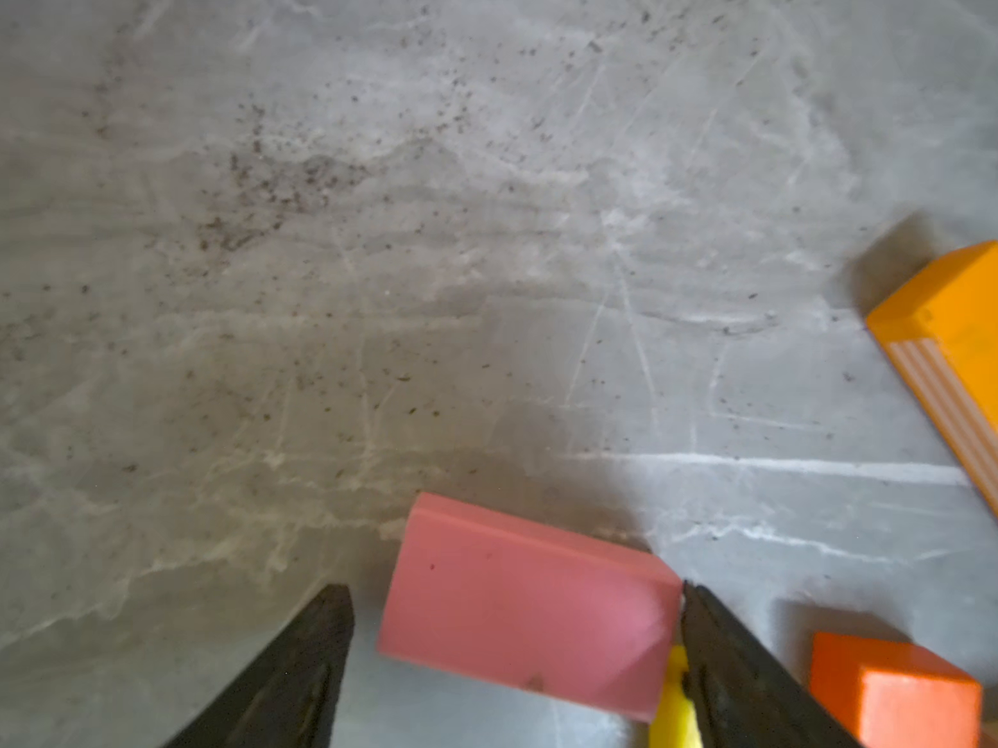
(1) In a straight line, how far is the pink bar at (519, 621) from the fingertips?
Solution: 0.012 m.
